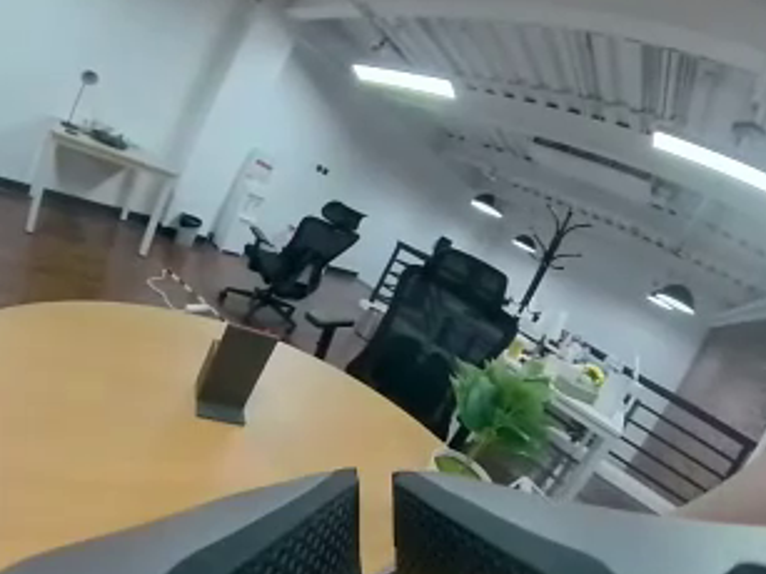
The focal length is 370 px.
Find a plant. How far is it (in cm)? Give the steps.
Pixel: (502, 405)
Opposite edges: (457, 409), (545, 409)
Span in the image = 545 − 457 = 88 px
Actual span ≈ 12.5 cm
Depth = focal length × actual span ÷ span in the image = 370 × 12.5 ÷ 88 = 52.6 cm
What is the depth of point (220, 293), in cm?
295.9
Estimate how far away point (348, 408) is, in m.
0.79
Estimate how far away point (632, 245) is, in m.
4.52
